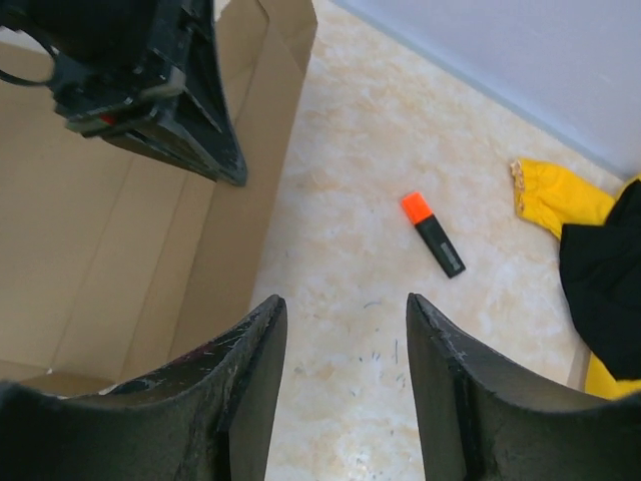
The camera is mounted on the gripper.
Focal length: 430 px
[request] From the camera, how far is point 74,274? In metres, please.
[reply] approximately 0.429 m
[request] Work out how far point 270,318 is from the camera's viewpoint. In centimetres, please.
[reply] approximately 12.0 cm
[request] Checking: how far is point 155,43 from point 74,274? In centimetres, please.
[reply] approximately 31.4 cm
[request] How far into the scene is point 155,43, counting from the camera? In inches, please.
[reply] approximately 7.3 in
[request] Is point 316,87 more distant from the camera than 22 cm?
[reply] yes
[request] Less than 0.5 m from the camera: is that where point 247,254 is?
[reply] yes
